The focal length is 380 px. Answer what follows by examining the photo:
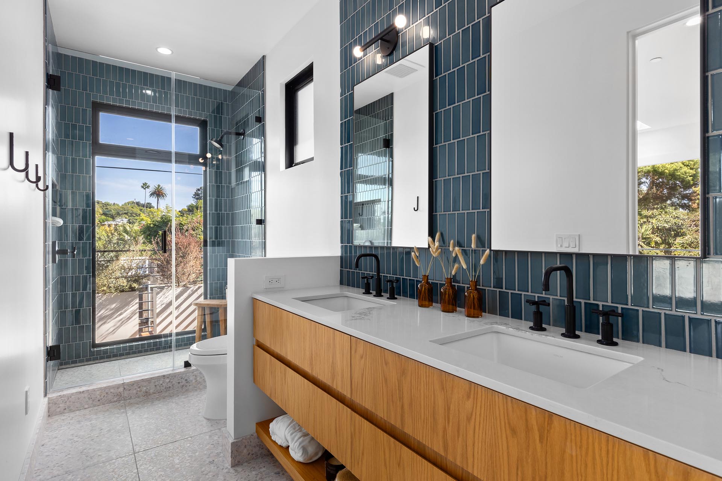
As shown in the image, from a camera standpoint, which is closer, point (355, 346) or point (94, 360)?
point (355, 346)

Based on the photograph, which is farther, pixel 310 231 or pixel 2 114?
pixel 310 231

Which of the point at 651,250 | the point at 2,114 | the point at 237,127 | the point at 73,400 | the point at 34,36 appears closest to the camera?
the point at 651,250

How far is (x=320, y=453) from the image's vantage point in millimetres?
1742

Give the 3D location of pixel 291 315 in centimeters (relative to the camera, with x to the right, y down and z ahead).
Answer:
(-28, 30, 156)

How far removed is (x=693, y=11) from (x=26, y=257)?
105 inches

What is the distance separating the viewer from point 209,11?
2729 millimetres

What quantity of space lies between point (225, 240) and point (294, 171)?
2.92 ft

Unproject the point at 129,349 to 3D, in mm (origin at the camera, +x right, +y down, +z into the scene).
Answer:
(-1801, 849, 2988)

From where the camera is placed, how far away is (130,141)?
9.82 feet

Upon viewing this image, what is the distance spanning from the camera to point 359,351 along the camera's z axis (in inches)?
46.3

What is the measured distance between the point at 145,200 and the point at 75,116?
779mm

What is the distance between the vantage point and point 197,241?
3.16 meters

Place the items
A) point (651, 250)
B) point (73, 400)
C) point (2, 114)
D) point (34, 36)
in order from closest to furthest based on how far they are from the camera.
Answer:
point (651, 250) < point (2, 114) < point (34, 36) < point (73, 400)

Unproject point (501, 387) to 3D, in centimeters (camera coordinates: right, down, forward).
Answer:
(28, 29, 77)

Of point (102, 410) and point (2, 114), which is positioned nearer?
point (2, 114)

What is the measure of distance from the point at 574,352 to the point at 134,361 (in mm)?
3088

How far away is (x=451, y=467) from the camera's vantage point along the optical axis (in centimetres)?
91

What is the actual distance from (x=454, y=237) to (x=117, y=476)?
6.48ft

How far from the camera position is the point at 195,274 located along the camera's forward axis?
3148 mm

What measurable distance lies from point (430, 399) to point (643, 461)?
446 mm

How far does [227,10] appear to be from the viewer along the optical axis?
2.72m

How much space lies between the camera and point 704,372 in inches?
32.8
